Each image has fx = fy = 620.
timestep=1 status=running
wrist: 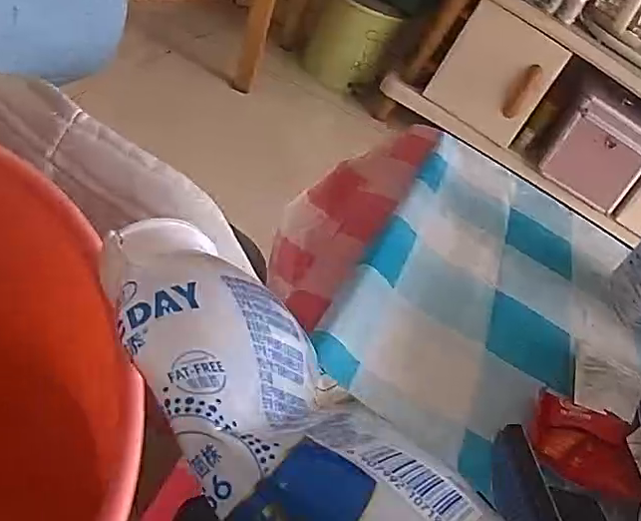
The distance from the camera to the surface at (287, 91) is 57.1 inches.
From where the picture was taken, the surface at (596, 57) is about 48.0 inches away.
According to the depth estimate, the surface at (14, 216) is 7.5 inches from the camera.
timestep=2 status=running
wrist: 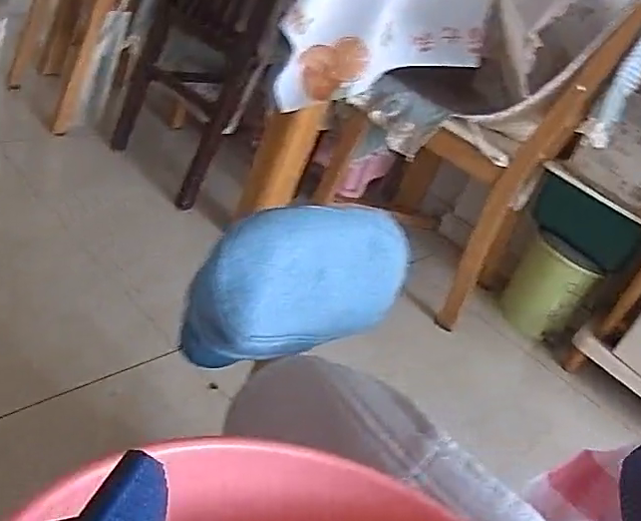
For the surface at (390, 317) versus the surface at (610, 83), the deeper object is the surface at (390, 317).
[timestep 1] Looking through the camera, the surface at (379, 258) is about 12.4 inches away.
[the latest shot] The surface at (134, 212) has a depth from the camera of 52.8 inches.
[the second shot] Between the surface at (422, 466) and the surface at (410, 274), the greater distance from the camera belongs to the surface at (410, 274).
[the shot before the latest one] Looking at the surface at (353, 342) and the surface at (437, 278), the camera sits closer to the surface at (353, 342).
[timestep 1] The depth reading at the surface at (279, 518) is 3.2 inches.
